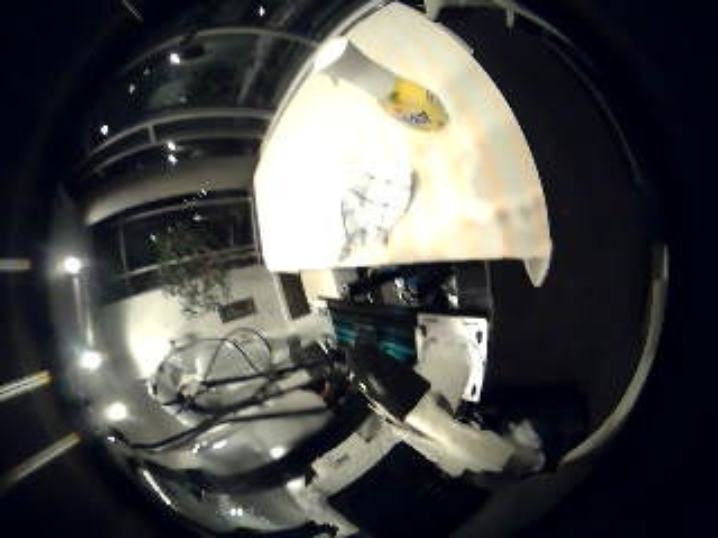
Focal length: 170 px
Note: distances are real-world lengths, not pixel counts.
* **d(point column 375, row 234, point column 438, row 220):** 5.6 inches.
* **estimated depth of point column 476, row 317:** 9.6 inches.
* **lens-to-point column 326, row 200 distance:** 22.4 inches.
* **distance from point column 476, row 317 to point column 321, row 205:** 22.3 inches.
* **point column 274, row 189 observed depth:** 37.1 inches.
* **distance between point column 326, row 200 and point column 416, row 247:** 14.2 inches.
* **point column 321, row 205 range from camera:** 23.4 inches.
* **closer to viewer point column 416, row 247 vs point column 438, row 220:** Point column 438, row 220.
